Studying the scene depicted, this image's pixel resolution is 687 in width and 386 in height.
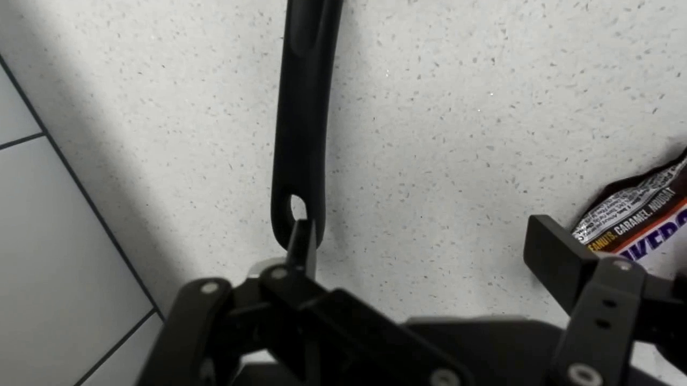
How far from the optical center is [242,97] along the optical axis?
0.290m

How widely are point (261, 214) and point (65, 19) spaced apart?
213 millimetres

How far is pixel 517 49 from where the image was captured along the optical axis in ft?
0.747

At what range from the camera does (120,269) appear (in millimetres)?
396

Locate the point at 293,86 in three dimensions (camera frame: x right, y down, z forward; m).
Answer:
(-0.025, -0.048, 0.183)

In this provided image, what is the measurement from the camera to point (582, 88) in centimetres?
22.7

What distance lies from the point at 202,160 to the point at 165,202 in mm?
66

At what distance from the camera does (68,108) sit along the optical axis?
0.341 m

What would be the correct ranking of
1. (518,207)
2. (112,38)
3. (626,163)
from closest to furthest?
(626,163)
(518,207)
(112,38)

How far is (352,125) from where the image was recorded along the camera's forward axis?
27.5 cm

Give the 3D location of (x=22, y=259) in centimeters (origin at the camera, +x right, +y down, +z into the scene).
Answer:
(-26.4, 5.8, 31.8)

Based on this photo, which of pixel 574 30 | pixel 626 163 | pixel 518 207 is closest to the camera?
pixel 574 30

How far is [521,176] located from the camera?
0.844 ft

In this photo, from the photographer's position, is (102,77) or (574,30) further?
(102,77)

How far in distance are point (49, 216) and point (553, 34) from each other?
0.414 metres

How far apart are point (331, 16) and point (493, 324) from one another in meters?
0.143

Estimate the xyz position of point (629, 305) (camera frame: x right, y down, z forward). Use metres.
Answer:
(0.064, 0.027, 0.089)

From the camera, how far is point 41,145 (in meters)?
0.353

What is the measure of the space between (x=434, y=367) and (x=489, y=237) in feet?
0.746

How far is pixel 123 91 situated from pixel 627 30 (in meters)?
0.348

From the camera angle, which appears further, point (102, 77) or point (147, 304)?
point (147, 304)

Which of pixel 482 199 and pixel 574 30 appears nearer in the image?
pixel 574 30

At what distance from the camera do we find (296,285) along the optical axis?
106 mm
